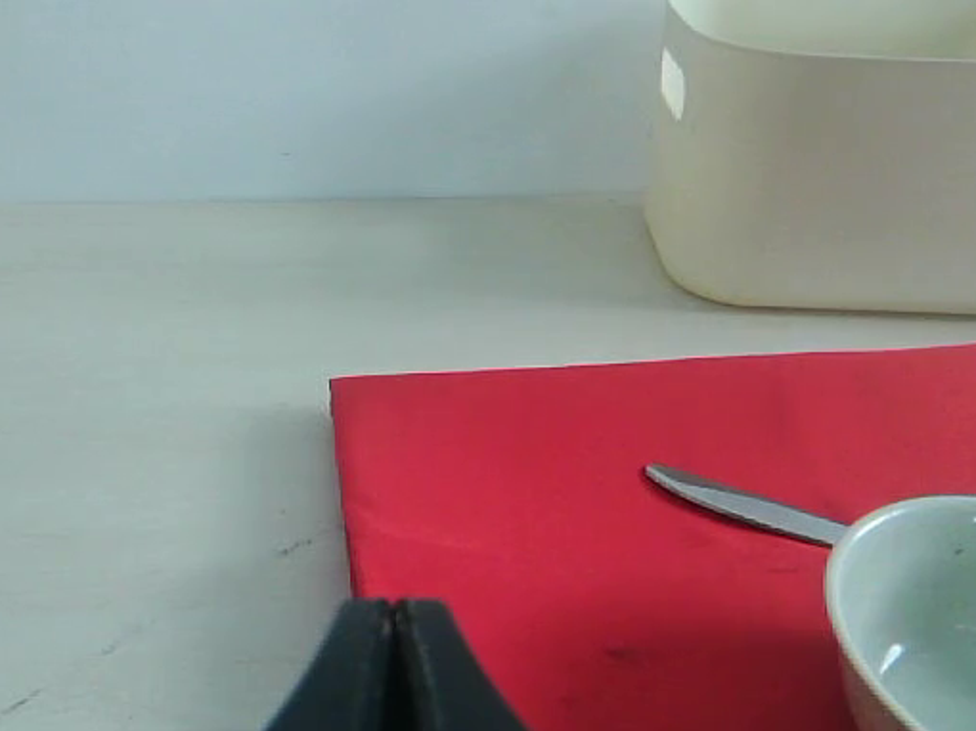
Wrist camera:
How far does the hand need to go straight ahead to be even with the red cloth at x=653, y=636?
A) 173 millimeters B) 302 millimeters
A)
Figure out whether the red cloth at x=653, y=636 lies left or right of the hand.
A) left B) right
B)
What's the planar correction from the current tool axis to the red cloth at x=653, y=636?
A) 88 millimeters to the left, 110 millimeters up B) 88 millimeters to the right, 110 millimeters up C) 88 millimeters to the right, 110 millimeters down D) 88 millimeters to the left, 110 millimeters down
C)
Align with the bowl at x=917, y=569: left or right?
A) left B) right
B)
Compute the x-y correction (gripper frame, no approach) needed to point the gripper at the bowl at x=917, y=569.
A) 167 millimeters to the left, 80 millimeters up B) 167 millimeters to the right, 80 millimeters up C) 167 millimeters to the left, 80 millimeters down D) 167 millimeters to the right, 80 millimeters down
D)
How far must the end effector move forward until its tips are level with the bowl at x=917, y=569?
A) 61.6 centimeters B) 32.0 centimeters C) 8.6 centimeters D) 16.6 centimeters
D)
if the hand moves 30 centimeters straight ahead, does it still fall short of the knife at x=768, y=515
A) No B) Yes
A)
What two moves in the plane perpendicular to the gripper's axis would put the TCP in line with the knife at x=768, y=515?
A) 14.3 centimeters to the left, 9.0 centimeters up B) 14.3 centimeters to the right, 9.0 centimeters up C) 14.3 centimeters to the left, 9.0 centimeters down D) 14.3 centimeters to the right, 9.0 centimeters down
D)
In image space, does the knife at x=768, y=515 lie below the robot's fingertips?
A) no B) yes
A)
